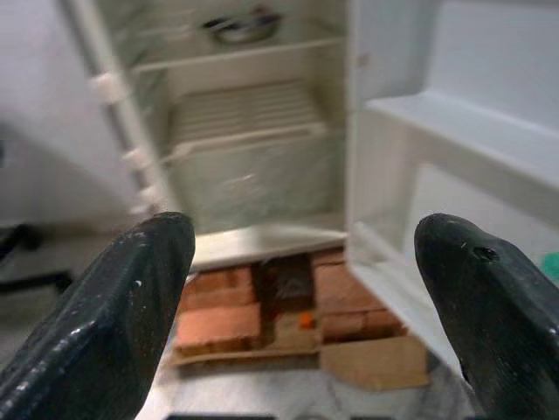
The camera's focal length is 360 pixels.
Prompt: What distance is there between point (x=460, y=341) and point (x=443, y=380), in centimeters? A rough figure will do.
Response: My estimate is 86cm.

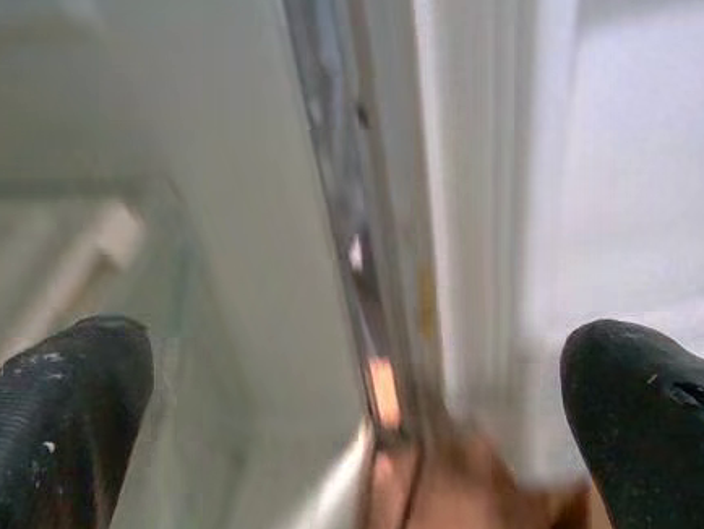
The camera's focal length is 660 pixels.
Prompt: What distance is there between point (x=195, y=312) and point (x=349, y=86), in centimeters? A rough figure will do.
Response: My estimate is 16cm.

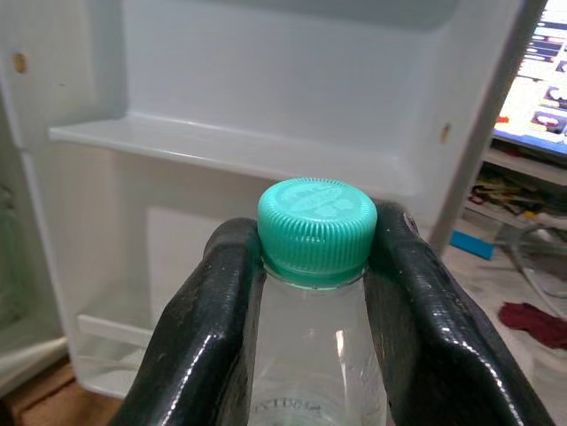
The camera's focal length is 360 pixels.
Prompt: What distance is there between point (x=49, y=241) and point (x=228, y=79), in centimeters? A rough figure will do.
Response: My estimate is 24cm.

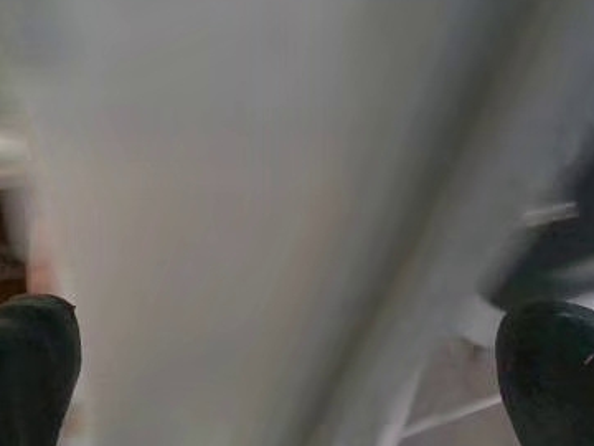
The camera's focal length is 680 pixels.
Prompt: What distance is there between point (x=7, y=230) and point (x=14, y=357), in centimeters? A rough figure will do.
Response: My estimate is 91cm.

